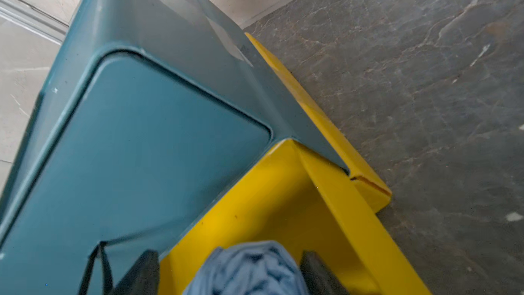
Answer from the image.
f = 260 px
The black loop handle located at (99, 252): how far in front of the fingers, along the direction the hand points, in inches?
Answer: Roughly 0.7 in.
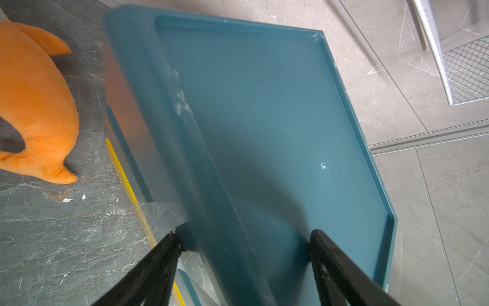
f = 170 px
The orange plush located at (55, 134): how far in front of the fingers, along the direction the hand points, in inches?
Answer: Roughly 4.1 in.
